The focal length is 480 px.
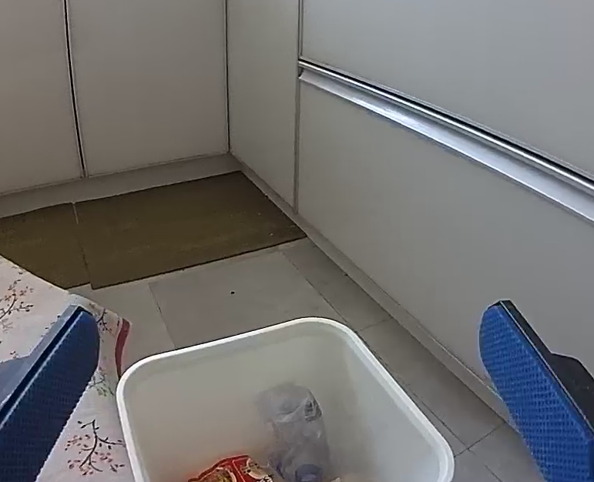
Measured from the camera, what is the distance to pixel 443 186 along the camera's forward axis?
0.592 meters

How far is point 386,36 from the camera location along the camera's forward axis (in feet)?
2.000

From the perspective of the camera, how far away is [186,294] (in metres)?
0.904

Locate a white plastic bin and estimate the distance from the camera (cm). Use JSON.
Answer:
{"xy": [361, 356], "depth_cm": 42.5}

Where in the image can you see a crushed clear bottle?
(296, 429)

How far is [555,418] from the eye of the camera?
0.244 ft

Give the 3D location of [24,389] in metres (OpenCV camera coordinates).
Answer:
(-0.051, 0.030, 0.076)

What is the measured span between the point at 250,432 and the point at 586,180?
1.411 ft

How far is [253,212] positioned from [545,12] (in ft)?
2.870

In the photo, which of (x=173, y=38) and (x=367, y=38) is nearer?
(x=367, y=38)

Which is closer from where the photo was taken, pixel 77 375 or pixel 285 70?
pixel 77 375

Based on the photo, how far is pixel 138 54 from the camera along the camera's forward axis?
103.4cm

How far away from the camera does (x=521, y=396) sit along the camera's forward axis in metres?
0.088

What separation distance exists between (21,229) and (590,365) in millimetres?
1191

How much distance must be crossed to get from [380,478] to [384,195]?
420 millimetres

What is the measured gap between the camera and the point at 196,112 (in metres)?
1.184

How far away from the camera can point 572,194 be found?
421mm

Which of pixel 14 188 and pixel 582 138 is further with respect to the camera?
pixel 14 188

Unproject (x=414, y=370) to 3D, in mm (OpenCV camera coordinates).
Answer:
(191, 216, 747)
